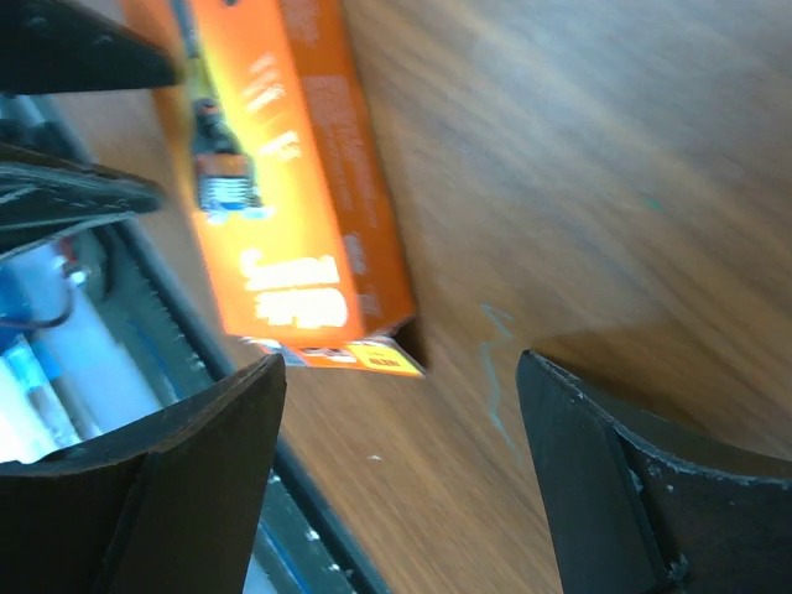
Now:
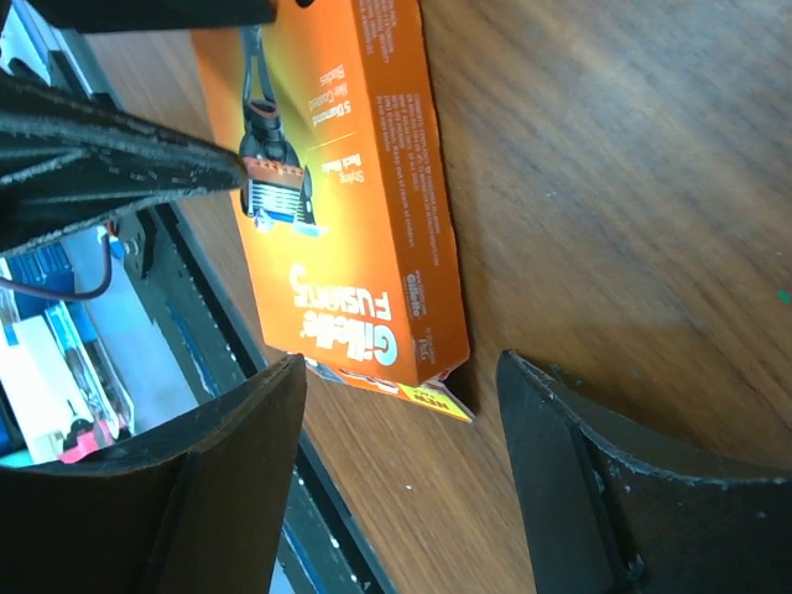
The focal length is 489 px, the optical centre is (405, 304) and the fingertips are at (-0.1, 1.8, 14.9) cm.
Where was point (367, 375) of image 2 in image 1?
[324, 347]
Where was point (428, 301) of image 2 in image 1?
[369, 259]
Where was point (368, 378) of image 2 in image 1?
[325, 352]
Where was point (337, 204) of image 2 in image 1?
[279, 183]
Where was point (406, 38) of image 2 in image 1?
[329, 27]
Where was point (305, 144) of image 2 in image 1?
[246, 131]
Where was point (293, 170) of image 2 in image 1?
[240, 158]
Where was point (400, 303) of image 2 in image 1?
[342, 263]
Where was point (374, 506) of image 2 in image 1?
[347, 486]
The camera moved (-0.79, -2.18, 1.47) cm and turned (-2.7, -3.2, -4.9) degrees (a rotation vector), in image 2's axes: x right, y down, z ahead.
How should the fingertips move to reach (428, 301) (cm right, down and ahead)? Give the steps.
Match in image 1: (369, 259)
Lens distortion: small
Corrected for the turn = (369, 259) rotated by (2.7, 3.2, 4.9) degrees = (401, 234)
Parallax in y = 234 − 301 = -67 px
Pixels from centre = 234 − 304 = -70 px
Depth = (focal length × move down − pixels from centre × move ahead) / parallax = (489 × (-2.18) − (-70) × 1.47) / (-67) = (-1066.02 − (-102.9)) / (-67) = -963.12 / (-67) = 14.4 cm
Right of the camera = (x − centre x) × depth / focal length = (428 − 405) × 14.4 / 489 = 0.7 cm
Down from the camera = (y − centre y) × depth / focal length = (301 − 304) × 14.4 / 489 = -0.1 cm
Offset = (right, down, depth) − fingertips = (0.7, -0.1, 14.4) − (-0.1, 1.8, 14.9) = (0.8, -1.9, -0.5) cm
Between the fingers? maybe
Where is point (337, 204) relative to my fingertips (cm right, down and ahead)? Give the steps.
Match in image 1: (279, 183)
Lens distortion: small
Corrected for the turn = (279, 183) rotated by (2.7, 3.2, 4.9) degrees = (318, 151)
Parallax in y = 151 − 204 = -53 px
Pixels from centre = 151 − 304 = -153 px
Depth = (focal length × move down − pixels from centre × move ahead) / parallax = (489 × (-2.18) − (-153) × 1.47) / (-53) = (-1066.02 − (-224.91)) / (-53) = -841.11 / (-53) = 15.9 cm
Right of the camera = (x − centre x) × depth / focal length = (337 − 405) × 15.9 / 489 = -2.2 cm
Down from the camera = (y − centre y) × depth / focal length = (204 − 304) × 15.9 / 489 = -3.3 cm
Offset = (right, down, depth) − fingertips = (-2.2, -3.3, 15.9) − (-0.1, 1.8, 14.9) = (-2.1, -5.1, 1.0) cm
Between the fingers? no
